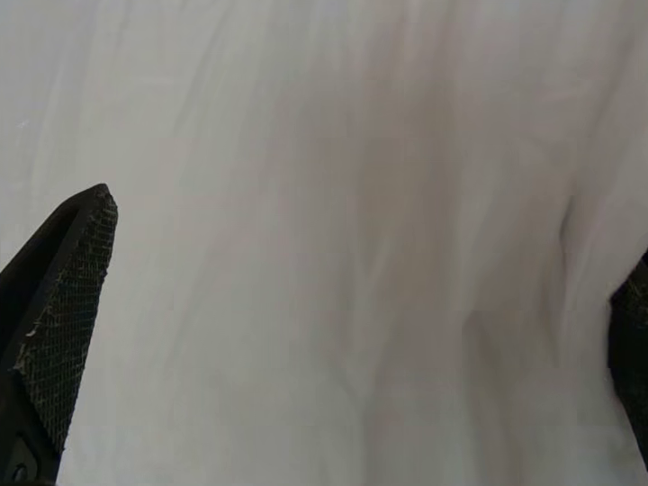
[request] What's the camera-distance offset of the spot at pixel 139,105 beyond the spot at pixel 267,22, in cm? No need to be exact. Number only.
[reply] 3
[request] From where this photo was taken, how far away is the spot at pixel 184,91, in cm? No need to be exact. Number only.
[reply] 20
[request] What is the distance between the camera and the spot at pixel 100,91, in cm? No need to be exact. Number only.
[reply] 22
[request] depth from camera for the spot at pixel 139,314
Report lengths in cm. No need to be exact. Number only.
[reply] 21
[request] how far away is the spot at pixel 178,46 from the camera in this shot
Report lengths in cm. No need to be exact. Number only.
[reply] 20
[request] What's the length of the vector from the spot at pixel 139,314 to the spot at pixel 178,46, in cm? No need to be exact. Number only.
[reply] 10
